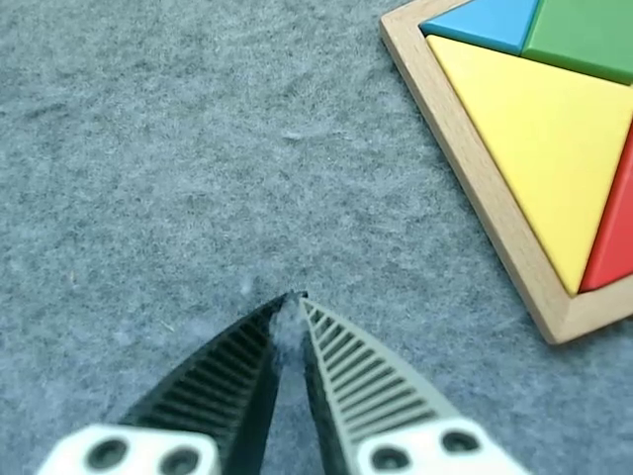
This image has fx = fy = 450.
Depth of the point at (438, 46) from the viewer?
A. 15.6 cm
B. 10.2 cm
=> A. 15.6 cm
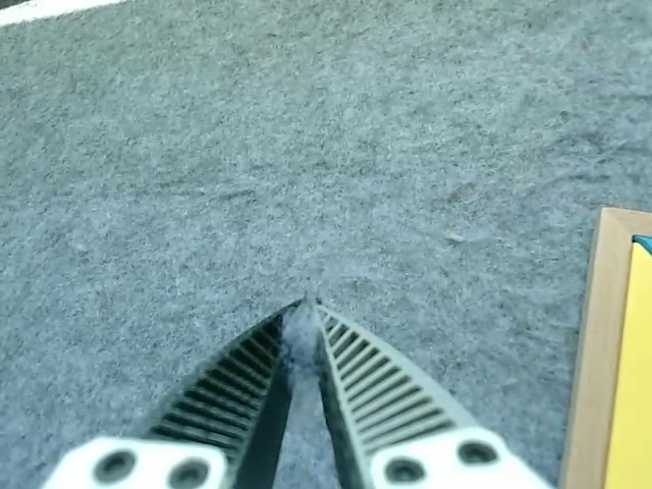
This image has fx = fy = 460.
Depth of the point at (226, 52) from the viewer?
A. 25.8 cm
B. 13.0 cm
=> A. 25.8 cm
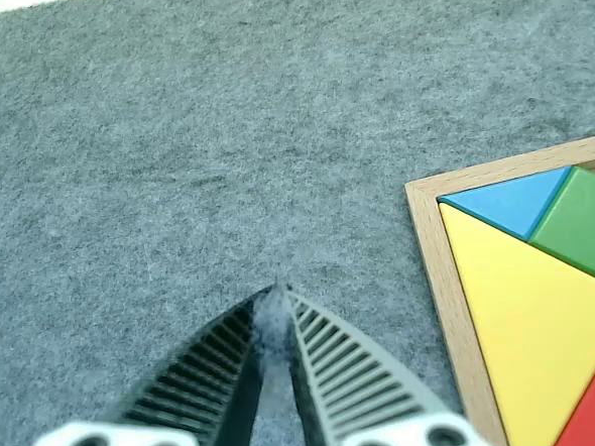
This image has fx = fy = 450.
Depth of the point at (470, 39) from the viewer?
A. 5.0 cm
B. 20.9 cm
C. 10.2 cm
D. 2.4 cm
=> B. 20.9 cm
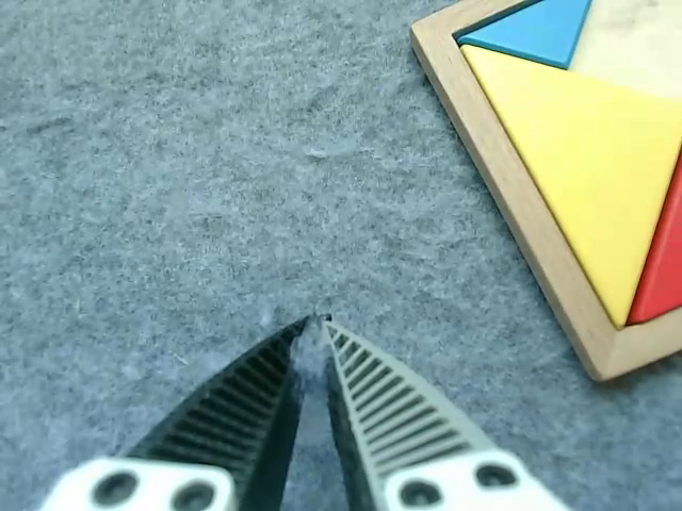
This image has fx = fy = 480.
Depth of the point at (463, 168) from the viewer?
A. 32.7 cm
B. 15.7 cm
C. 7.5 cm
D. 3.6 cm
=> B. 15.7 cm
